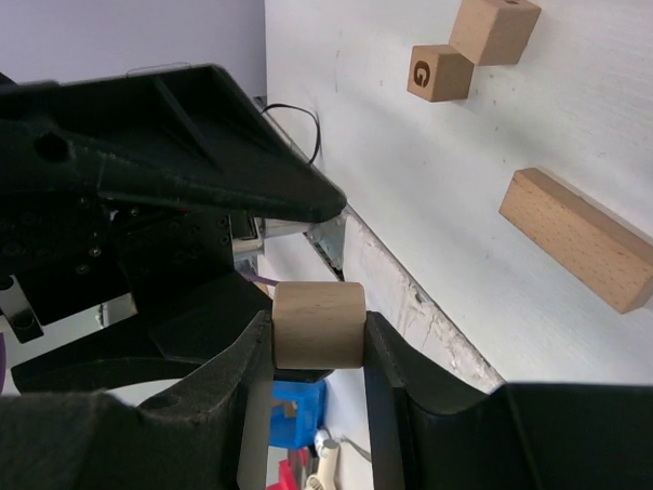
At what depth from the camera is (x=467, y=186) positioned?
0.984ft

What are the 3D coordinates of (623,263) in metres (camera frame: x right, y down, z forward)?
(0.135, 0.008, 0.190)

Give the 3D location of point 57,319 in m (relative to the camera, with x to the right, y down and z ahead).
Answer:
(-0.116, 0.032, 0.181)

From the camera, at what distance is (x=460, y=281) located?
0.326 meters

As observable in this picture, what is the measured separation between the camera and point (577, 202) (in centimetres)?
21.2

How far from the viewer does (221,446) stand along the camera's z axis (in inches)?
2.42

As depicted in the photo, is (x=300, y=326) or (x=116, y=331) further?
(x=116, y=331)

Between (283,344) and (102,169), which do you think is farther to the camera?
(283,344)

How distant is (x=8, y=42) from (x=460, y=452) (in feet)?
2.545

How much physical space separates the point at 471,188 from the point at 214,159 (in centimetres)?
21.9

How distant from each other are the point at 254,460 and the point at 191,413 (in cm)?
3.4

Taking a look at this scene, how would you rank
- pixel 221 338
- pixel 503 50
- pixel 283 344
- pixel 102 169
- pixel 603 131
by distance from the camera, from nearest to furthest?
pixel 102 169 → pixel 283 344 → pixel 221 338 → pixel 603 131 → pixel 503 50

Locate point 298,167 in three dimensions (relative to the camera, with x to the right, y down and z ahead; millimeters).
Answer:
(-8, -23, 130)

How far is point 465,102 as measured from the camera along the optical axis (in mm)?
287

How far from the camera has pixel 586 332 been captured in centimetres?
23.0

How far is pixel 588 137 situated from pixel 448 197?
0.119 meters

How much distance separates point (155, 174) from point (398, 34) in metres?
0.293

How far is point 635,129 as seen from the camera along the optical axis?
0.190m

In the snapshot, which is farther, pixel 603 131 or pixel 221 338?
pixel 603 131

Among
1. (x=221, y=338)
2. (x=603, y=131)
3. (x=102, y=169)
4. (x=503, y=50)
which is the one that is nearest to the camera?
(x=102, y=169)

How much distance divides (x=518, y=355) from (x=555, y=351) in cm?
3.3

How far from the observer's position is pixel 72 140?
0.112m

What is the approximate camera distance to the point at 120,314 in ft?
0.614
